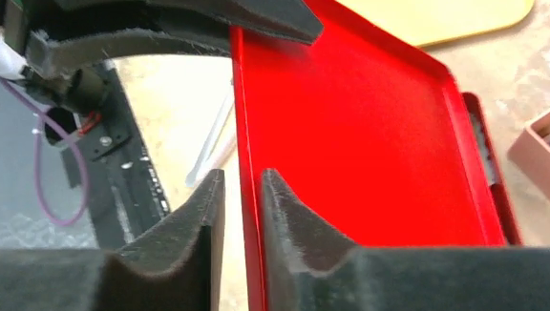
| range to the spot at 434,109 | 12.7 in |
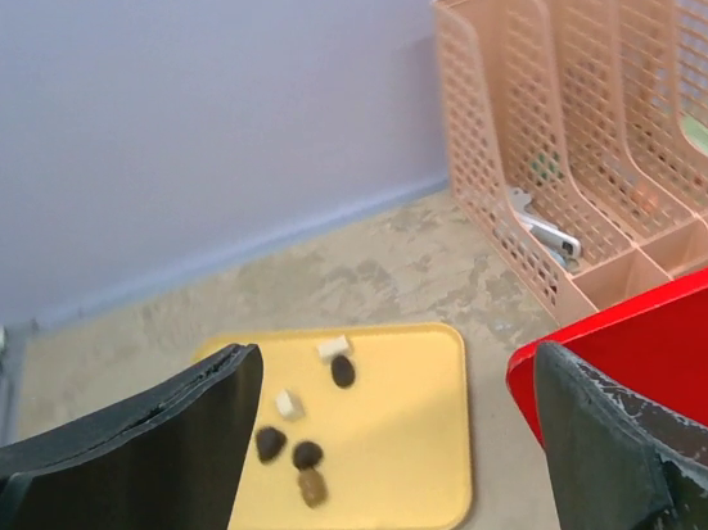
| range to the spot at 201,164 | 26.6 in |
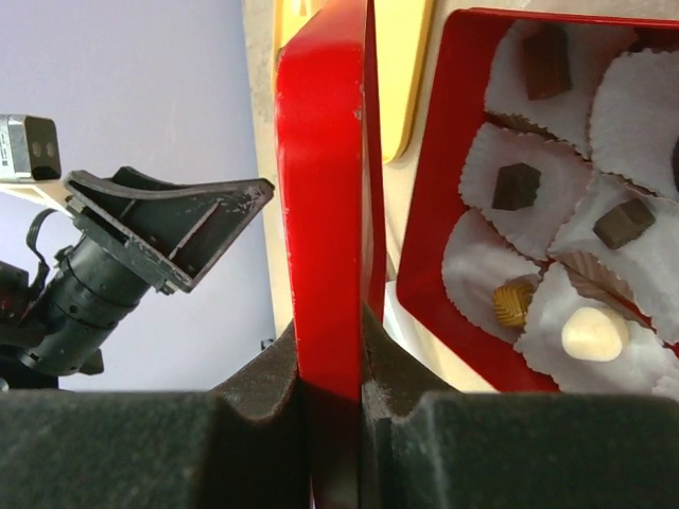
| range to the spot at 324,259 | 2.9 in |
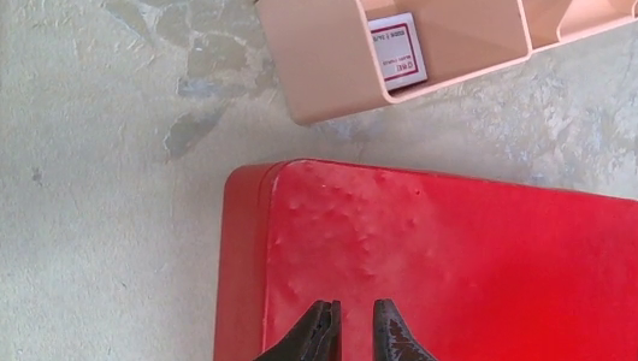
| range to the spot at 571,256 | 10.5 in |
